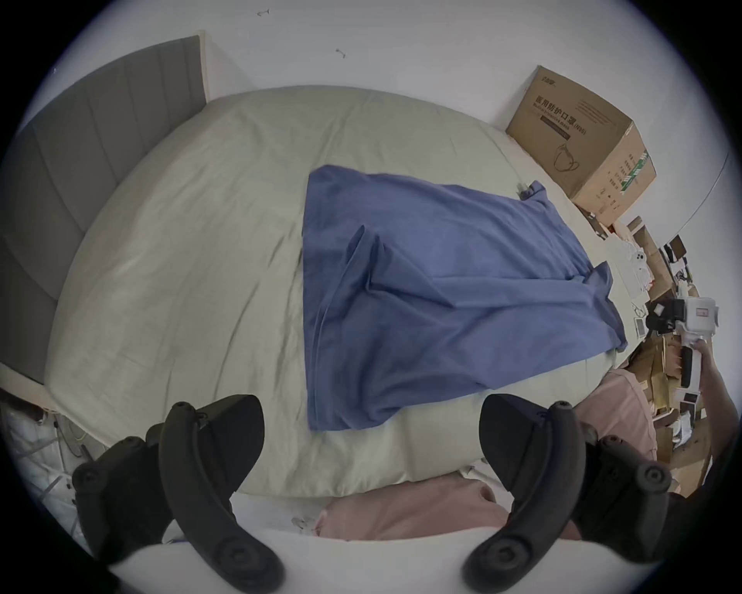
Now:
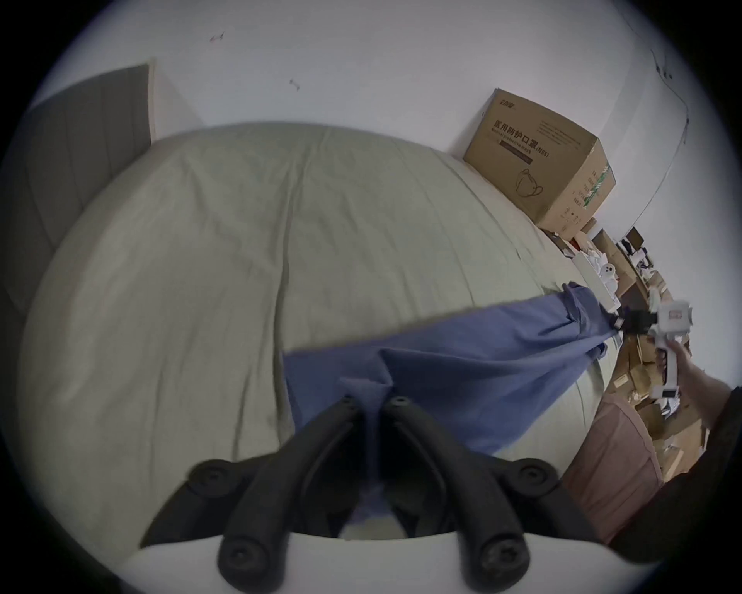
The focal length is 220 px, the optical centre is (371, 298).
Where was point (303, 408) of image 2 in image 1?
[317, 258]
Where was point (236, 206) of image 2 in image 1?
[288, 143]
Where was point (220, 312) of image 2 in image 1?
[270, 202]
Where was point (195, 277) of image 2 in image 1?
[254, 183]
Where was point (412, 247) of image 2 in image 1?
[429, 180]
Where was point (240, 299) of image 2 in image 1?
[286, 195]
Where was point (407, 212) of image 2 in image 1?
[432, 158]
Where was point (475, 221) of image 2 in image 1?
[499, 176]
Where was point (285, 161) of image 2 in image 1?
[331, 115]
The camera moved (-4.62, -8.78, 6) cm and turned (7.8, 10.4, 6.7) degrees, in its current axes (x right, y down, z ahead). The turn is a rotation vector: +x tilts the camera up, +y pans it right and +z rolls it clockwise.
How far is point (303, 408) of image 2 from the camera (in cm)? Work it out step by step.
Same point in image 1: (317, 258)
Lens distortion: too large to triangulate
Depth ~ 15.1 cm
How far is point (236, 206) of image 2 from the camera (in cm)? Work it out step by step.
Same point in image 1: (288, 143)
Lens distortion: too large to triangulate
Depth ~ 26.8 cm
